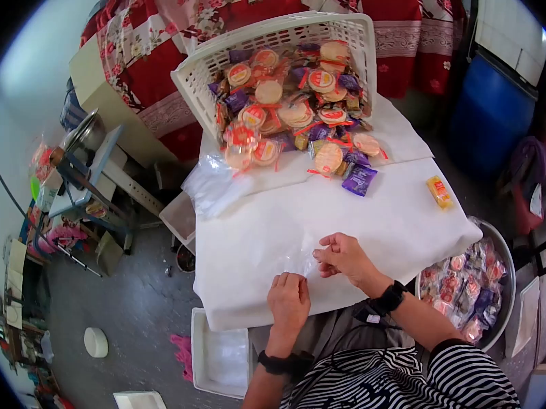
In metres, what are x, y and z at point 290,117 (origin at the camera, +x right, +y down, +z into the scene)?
(0.044, -0.235, 0.532)

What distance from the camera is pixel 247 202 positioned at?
53.0cm

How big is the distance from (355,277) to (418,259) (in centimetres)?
21.9

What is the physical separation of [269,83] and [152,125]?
0.668 metres

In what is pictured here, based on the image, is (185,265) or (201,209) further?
(185,265)

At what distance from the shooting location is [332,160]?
47.9cm

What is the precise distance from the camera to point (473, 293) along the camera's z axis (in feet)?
1.703

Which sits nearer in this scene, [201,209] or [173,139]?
[201,209]

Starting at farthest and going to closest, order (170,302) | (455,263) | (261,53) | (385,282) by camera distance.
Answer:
1. (170,302)
2. (455,263)
3. (261,53)
4. (385,282)

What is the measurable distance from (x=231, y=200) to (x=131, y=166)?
2.078 ft

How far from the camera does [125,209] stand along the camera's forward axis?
1285 mm

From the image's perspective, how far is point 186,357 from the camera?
27.49 inches

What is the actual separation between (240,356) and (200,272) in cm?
38.9

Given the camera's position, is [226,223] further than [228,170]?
No

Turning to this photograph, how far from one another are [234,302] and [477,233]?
63.0 cm

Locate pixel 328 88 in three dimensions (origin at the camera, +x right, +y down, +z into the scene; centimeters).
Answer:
(14.4, -31.6, 49.3)

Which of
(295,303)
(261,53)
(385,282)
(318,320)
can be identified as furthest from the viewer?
(261,53)

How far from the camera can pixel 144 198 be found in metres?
0.855

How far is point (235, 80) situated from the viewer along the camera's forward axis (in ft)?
1.835

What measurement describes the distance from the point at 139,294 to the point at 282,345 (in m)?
1.050

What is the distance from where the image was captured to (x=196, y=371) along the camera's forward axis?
0.543 m

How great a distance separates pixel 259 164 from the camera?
0.568 metres

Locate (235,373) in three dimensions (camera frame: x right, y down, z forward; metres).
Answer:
(-0.144, 0.610, 0.573)
